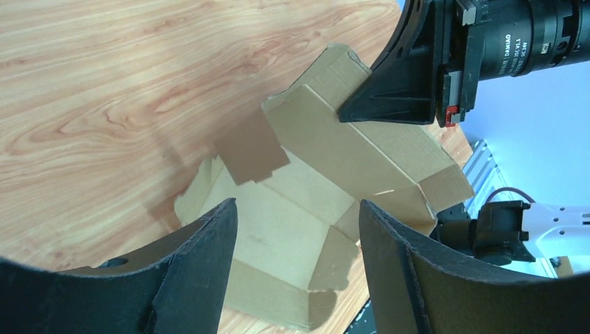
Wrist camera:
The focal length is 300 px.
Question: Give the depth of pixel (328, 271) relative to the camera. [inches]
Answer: The depth is 15.1 in.

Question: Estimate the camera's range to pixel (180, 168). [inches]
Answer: Depth: 12.7 in.

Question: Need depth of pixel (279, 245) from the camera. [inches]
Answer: Close to 14.2 in.

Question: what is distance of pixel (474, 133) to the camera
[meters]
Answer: About 0.722 m from the camera.

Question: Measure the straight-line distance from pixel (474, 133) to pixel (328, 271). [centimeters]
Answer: About 55.8 cm apart.

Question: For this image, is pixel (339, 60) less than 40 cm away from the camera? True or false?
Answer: true

